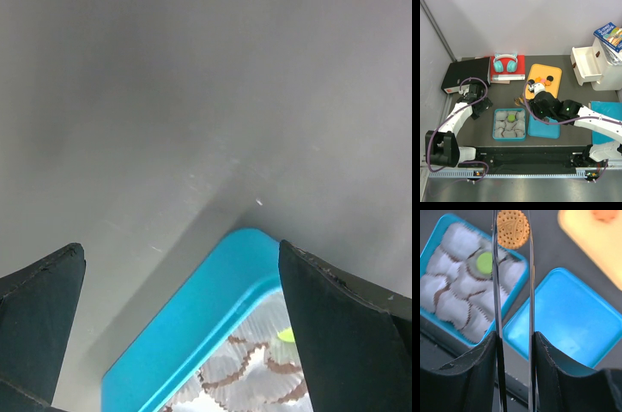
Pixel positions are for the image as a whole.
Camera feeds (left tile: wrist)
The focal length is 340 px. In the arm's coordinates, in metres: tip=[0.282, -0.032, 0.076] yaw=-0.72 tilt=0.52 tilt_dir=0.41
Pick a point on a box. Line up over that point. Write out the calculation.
Box: pixel (208, 301)
Spot straight below the gripper: (157, 199)
Offset right in the picture ≈ 0.025 m
Offset up in the picture ≈ -0.057 m
Picture right, in the arm's axes = (cos(yaw), sin(yaw)) = (cos(-0.72), sin(-0.72)) = (0.752, -0.659)
Picture up, in the arm's axes = (-sin(yaw), cos(yaw)) = (0.659, 0.752)
Move = offset right × picture right + offset up × picture up = 0.025 × (0.752, -0.659) + (-0.057) × (0.659, 0.752) = (-0.019, -0.059) m
New position = tip + move = (0.282, -0.032) + (-0.019, -0.059) = (0.263, -0.091) m
Distance to move = √((-0.019)² + (-0.059)²) = 0.062 m
Lined up already (within 0.02 m)? 0.062 ≥ 0.02, so no
